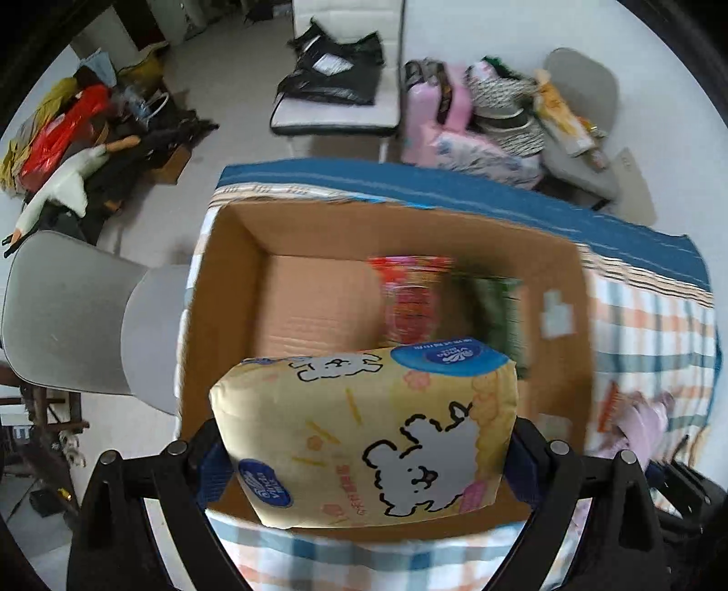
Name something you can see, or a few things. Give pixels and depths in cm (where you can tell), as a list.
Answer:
- white chair (346, 114): 73.1 cm
- grey chair (78, 314)
- black plastic bag (332, 77): 69.4 cm
- goose plush toy (64, 187)

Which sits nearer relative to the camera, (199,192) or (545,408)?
(545,408)

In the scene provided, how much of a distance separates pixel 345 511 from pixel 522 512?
191 millimetres

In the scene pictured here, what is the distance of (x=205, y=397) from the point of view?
199 millimetres

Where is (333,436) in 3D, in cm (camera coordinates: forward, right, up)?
(7.5, -0.9, -3.7)

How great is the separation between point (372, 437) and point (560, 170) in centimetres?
107.3

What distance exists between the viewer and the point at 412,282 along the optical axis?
10.77 inches

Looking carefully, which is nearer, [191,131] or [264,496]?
[264,496]

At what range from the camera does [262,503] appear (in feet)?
0.27

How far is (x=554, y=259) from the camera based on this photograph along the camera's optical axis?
243 mm

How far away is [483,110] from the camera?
69.4 centimetres

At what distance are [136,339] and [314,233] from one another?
696 mm

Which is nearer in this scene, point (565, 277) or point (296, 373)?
point (296, 373)

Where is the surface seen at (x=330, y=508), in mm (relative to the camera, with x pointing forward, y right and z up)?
(81, -13, -70)

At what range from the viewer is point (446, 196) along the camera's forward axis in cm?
32.7

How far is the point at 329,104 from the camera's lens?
737mm

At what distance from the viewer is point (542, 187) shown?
2.900ft

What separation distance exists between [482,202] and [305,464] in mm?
357
